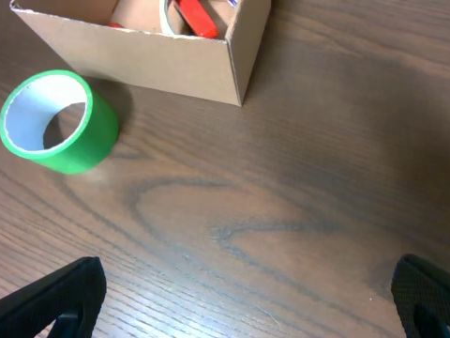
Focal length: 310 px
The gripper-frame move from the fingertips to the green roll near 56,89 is 19.2 cm to the left, 1.7 cm up and 23.4 cm forward.
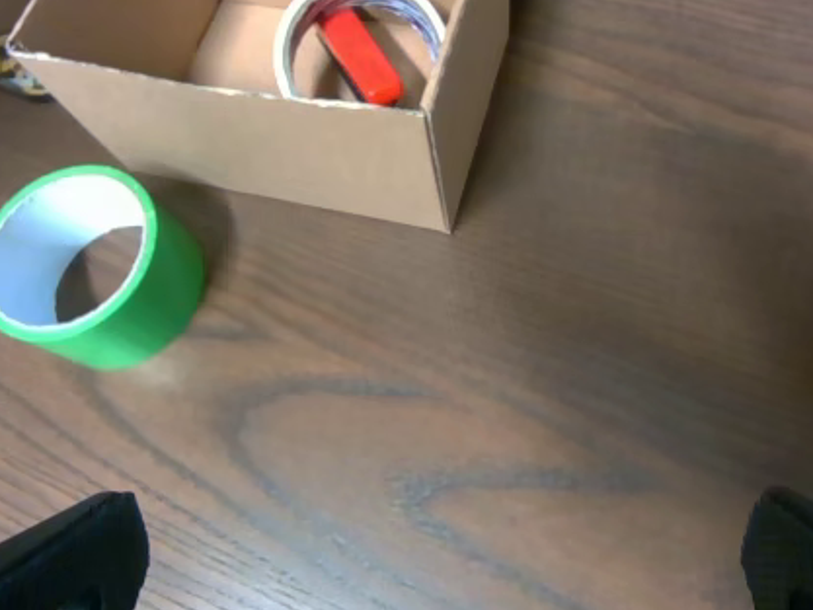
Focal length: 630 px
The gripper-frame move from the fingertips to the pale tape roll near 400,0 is 2.3 cm to the left, 8.0 cm up and 29.7 cm forward.
